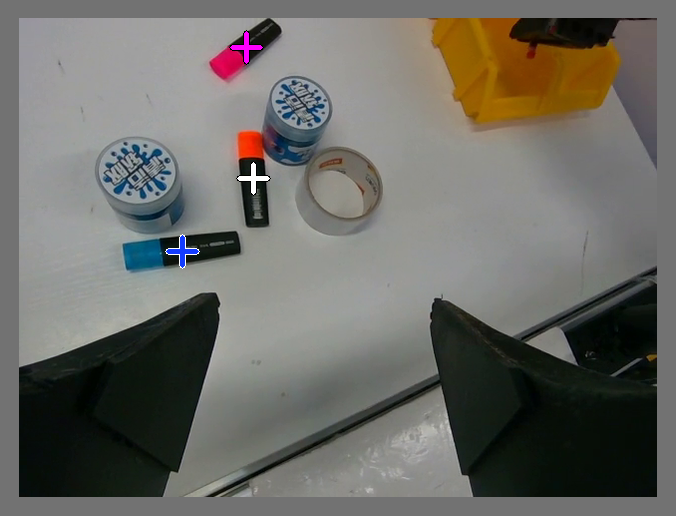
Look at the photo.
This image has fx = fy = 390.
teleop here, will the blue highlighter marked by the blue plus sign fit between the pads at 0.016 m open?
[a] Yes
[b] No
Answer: [b]
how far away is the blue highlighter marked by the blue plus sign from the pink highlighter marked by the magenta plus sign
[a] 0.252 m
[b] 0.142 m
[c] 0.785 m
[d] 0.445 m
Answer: [a]
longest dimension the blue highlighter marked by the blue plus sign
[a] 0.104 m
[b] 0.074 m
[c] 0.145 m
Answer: [a]
